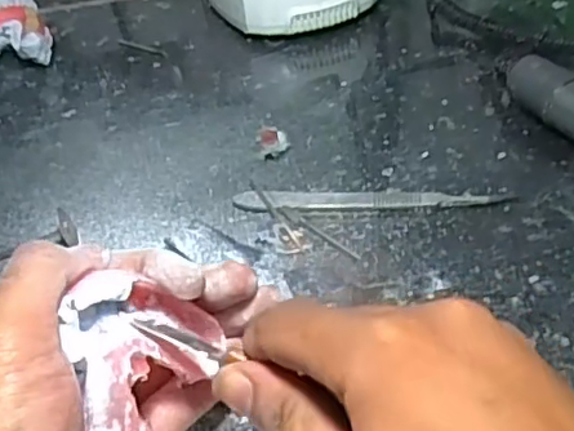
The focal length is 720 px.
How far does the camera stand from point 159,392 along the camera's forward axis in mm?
252

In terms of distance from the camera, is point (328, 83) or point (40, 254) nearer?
point (40, 254)

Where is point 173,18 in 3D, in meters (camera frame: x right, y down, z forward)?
(-0.083, -0.145, 0.533)

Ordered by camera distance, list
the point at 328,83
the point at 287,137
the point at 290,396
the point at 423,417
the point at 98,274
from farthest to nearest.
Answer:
the point at 328,83, the point at 287,137, the point at 98,274, the point at 290,396, the point at 423,417

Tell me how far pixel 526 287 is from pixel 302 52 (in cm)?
24.1

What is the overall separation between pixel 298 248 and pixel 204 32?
236 mm

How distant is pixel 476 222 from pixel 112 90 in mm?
247

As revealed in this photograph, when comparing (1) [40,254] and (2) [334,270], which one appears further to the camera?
(2) [334,270]

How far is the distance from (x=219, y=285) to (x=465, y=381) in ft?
0.341

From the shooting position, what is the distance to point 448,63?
45.2 centimetres

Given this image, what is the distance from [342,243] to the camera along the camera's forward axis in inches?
13.28

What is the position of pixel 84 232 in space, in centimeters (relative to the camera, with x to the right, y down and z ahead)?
(-9.9, 0.9, 35.6)

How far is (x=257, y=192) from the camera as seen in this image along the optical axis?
36.9cm

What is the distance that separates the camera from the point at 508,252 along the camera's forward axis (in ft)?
1.065

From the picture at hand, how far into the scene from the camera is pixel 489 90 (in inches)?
16.63

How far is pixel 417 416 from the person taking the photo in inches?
6.57

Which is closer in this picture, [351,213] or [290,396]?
[290,396]

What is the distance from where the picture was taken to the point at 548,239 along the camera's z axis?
0.328m

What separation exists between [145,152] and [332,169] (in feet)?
0.352

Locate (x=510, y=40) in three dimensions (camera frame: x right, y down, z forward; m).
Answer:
(0.142, -0.111, 0.461)

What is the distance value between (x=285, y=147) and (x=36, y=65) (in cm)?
20.3

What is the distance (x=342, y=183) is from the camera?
371mm

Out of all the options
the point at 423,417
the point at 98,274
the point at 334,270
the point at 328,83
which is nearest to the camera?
the point at 423,417
